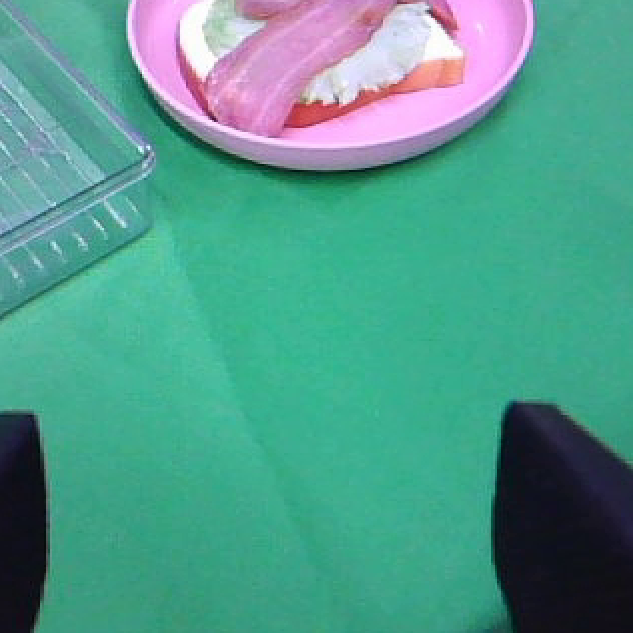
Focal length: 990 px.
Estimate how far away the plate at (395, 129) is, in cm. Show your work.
True size ~ 20.8 cm
Edges: (129, 31), (531, 31)
Apparent size = 531 - 129 = 402 px
Distance from the camera = focal length * true size / apparent size = 990 * 20.8 / 402 = 51.2 cm
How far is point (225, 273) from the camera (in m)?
0.445
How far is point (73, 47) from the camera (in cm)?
55.3
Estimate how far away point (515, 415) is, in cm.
11.3
